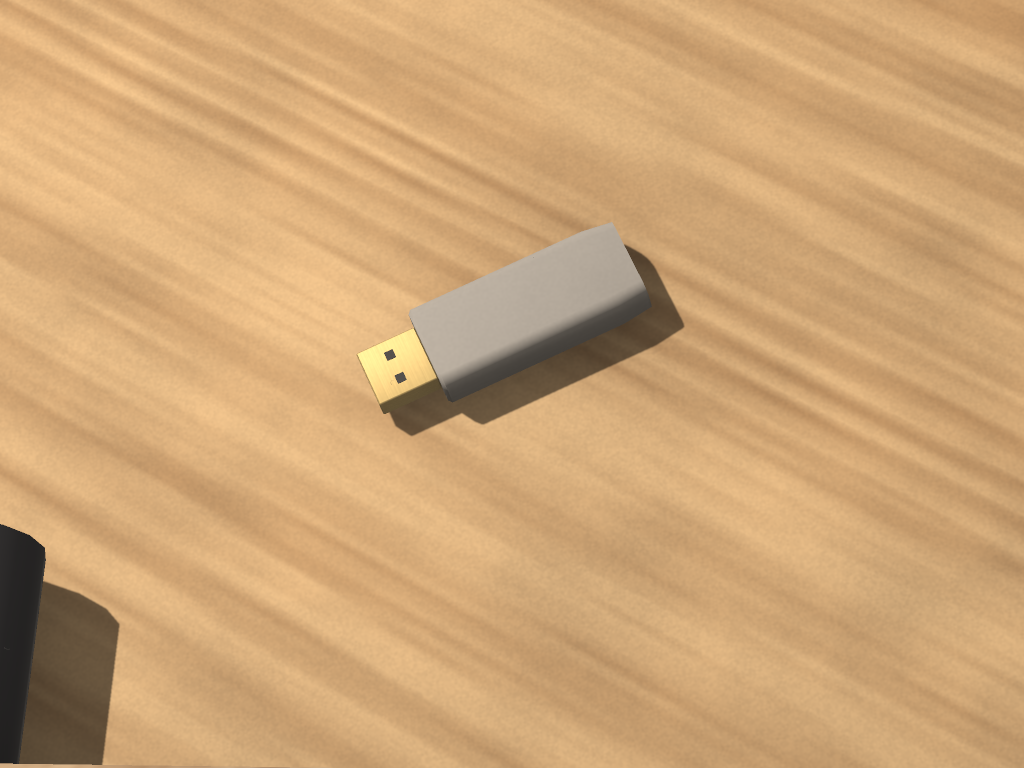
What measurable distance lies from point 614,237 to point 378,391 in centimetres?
5.2

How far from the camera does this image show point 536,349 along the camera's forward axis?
2.286 ft

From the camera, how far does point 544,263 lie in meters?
0.702

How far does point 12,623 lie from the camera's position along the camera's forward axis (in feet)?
2.218

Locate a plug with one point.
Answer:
(509, 320)

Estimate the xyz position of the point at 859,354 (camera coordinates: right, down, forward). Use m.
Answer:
(0.064, -0.005, 0.694)

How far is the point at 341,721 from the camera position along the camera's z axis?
0.679 m

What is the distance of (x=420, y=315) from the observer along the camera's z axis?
702 millimetres

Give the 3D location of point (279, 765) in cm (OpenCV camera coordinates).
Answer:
(-4.2, 6.8, 67.7)

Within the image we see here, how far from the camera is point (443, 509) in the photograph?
2.277ft

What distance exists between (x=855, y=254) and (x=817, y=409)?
32 mm

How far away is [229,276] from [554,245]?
6.5 cm

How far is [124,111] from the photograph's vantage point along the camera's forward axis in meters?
0.742

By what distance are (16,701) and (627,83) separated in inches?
6.61

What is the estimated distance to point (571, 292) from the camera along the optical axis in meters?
0.699

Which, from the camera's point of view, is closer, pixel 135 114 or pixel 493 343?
pixel 493 343
